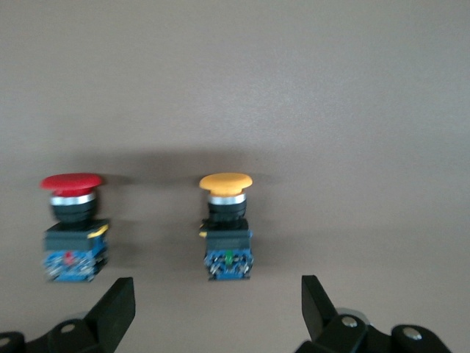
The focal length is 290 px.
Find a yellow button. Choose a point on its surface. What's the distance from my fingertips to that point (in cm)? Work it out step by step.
Where the fingertips would meet: at (217, 281), depth ≈ 16.4 cm
Yellow button: at (222, 184), depth ≈ 21.3 cm
Ahead = object depth - fingertip depth = 21.3 - 16.4 = 4.9 cm
Right of the fingertips ≈ 0.1 cm
Down from the fingertips ≈ -5.5 cm
Total distance = √(ahead² + right² + down²) = √(4.9² + 0.1² + (-5.5)²) = 7.4 cm
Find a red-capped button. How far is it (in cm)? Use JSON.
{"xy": [74, 184], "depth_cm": 20.4}
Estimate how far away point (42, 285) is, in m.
0.238
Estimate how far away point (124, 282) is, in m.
0.140
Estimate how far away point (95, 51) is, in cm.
21.5
